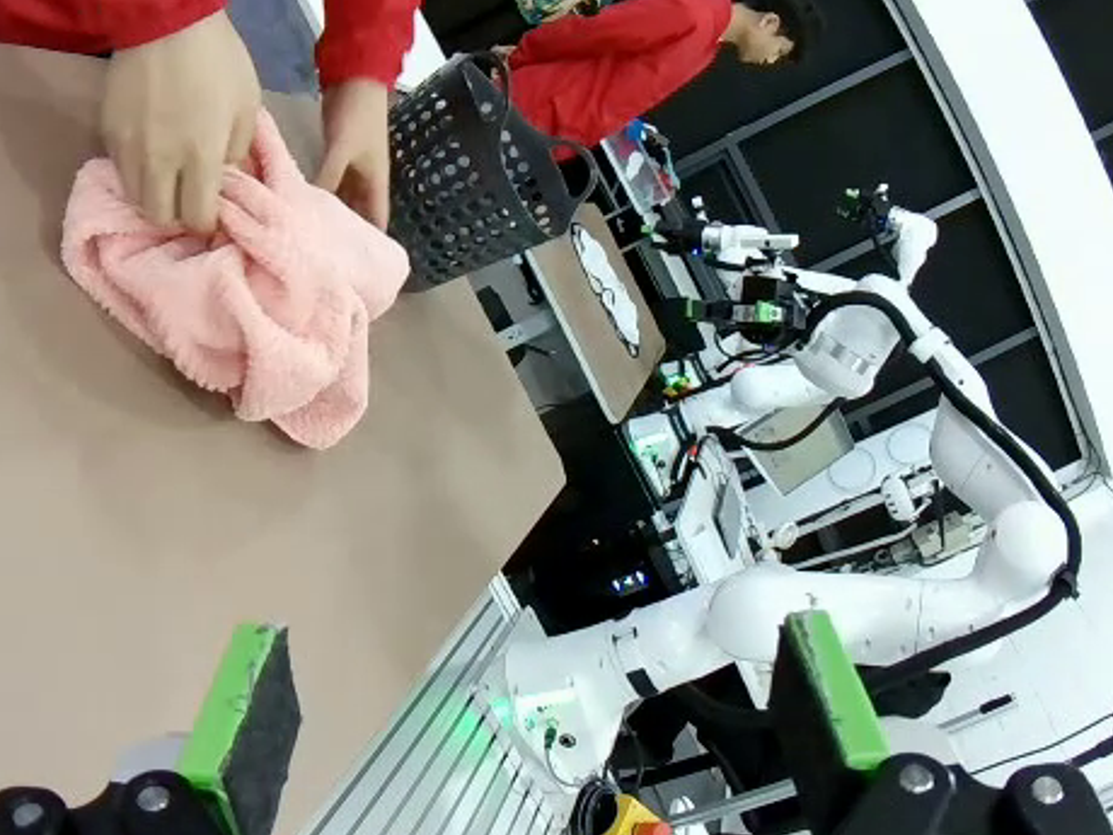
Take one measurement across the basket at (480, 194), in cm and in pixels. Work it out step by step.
Real size ≈ 21.0 cm
Opposite edges: (438, 74), (512, 253)
Size in pixels = √((512 − 438)² + (253 − 74)²) = 194 px
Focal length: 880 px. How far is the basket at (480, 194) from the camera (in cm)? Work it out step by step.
Depth = focal length × real size ÷ size in pixels = 880 × 21.0 ÷ 194 = 95.3 cm
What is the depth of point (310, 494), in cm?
67.8
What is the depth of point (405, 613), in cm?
72.8
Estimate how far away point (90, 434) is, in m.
0.491
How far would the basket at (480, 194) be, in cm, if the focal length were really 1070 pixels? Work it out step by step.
Depth = focal length × real size ÷ size in pixels = 1070 × 21.0 ÷ 194 = 115.8 cm
